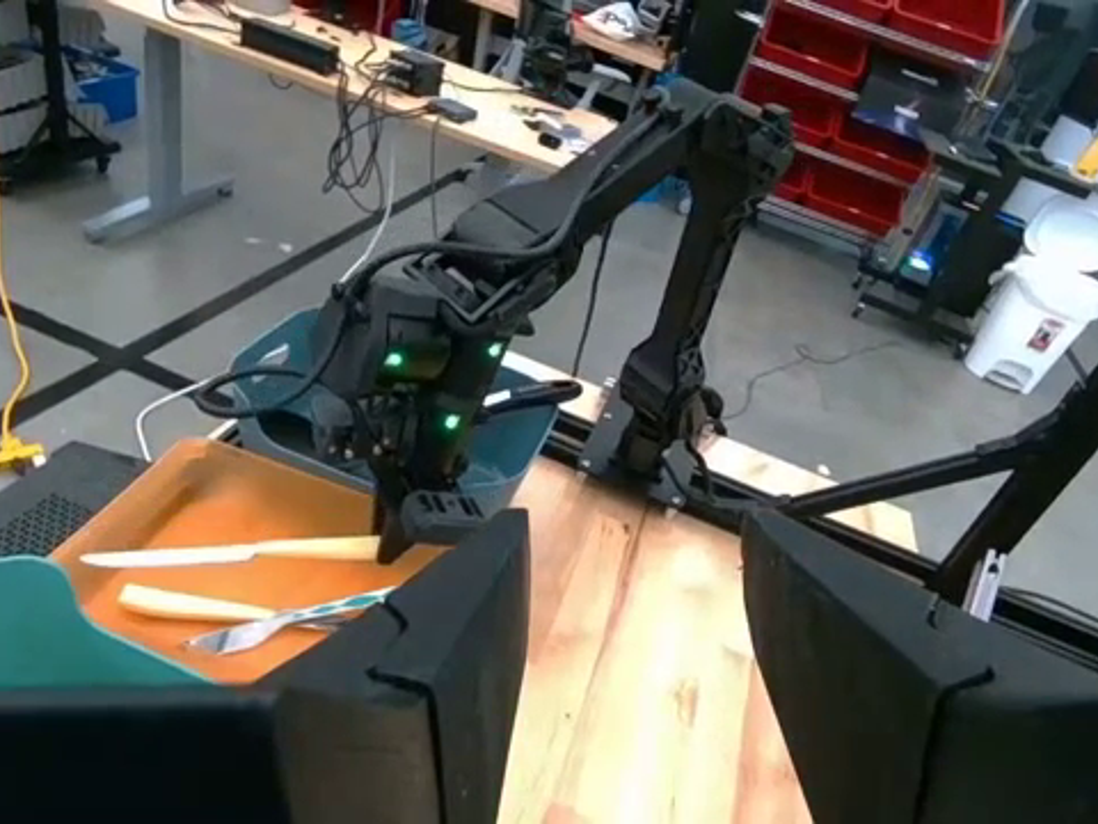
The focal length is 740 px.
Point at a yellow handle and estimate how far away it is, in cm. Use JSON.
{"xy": [149, 603], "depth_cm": 55.1}
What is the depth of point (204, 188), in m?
2.959
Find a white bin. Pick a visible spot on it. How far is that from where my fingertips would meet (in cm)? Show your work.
Where the fingertips would meet: pixel (639, 548), depth ≈ 11.0 cm
White bin: pixel (1051, 300), depth ≈ 344.4 cm
Forward = object depth - fingertip depth = 344.4 - 11.0 = 333.4 cm
Right of the fingertips ≈ 224.2 cm
Down from the fingertips ≈ -57.1 cm
Total distance = √(forward² + right² + down²) = √(333.4² + 224.2² + (-57.1)²) = 405.8 cm
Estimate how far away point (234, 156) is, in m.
3.403
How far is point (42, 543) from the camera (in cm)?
76.9
